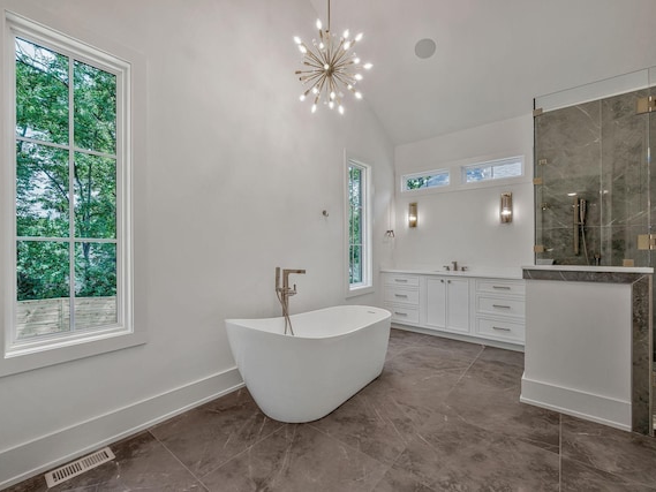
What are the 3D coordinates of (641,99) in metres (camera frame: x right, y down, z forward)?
(2.44, -1.14, 2.43)

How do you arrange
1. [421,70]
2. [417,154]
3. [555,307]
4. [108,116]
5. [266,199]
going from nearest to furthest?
[108,116] < [555,307] < [266,199] < [421,70] < [417,154]

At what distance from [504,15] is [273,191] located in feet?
9.91

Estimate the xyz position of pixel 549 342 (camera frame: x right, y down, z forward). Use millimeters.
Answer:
(1716, 754, 2399)

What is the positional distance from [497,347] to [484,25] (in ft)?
12.1

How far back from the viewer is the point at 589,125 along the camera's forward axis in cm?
267

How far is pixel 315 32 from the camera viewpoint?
11.7ft

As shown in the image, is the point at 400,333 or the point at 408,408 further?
the point at 400,333

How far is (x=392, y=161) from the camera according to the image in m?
5.06

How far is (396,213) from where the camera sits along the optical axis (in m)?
5.09

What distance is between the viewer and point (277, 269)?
2819 millimetres

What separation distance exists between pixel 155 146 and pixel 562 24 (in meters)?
4.03

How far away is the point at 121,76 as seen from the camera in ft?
6.69

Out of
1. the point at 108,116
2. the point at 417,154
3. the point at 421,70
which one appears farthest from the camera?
the point at 417,154

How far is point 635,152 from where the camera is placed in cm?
250

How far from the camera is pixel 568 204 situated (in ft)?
9.17

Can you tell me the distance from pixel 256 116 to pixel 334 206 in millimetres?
1445

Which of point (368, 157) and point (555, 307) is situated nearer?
point (555, 307)

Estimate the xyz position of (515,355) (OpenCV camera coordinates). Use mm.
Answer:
(2143, 1255, 3520)

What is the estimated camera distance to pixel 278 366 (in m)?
2.00

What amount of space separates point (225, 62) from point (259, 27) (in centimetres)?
65

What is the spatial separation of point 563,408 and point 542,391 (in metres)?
0.15

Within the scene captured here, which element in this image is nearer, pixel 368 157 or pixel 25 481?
pixel 25 481
